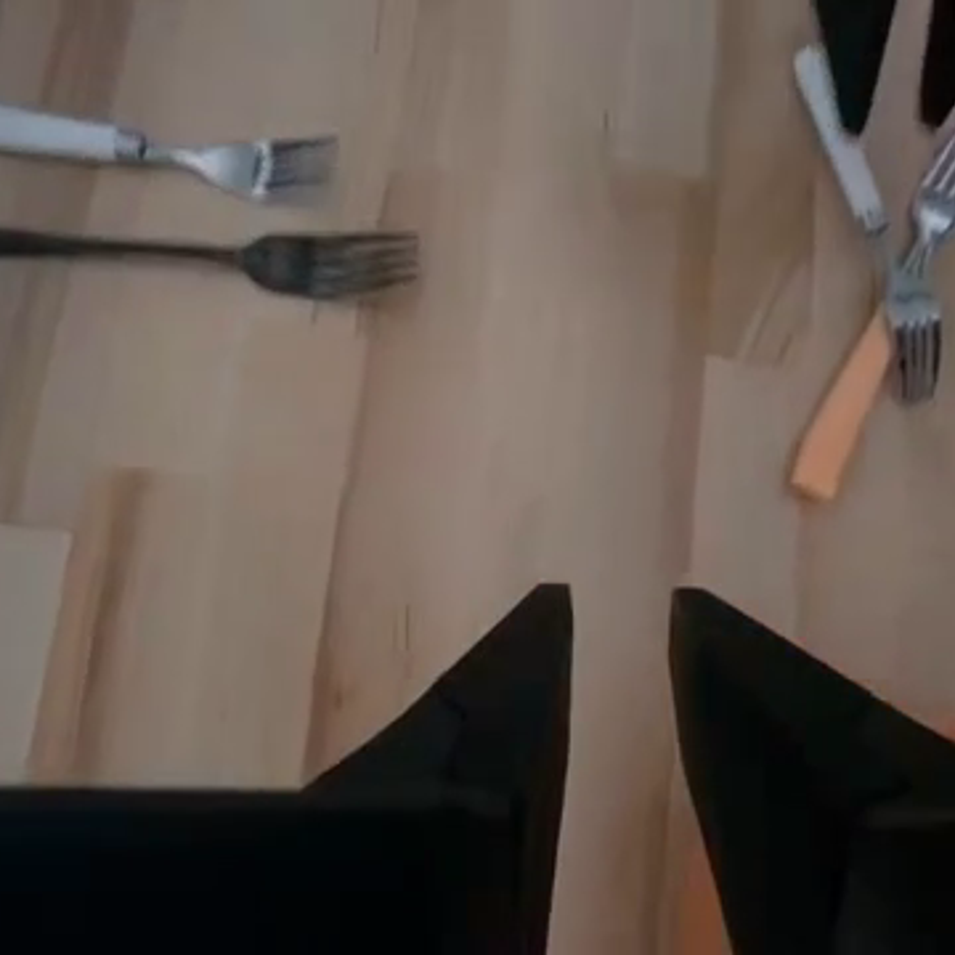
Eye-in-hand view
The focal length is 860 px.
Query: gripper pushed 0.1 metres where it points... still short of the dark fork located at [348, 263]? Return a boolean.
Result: True
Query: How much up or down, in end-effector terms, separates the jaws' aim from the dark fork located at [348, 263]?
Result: 0.022 metres up
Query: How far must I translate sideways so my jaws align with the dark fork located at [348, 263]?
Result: 0.095 metres to the left
